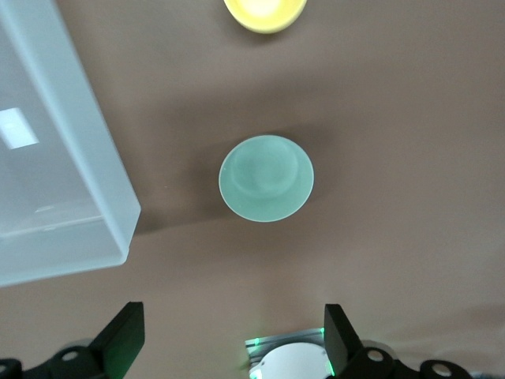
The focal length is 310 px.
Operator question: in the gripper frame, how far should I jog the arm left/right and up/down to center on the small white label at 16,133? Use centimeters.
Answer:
left: 28.7 cm, up: 11.7 cm
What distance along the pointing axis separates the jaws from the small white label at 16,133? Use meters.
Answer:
0.225 m
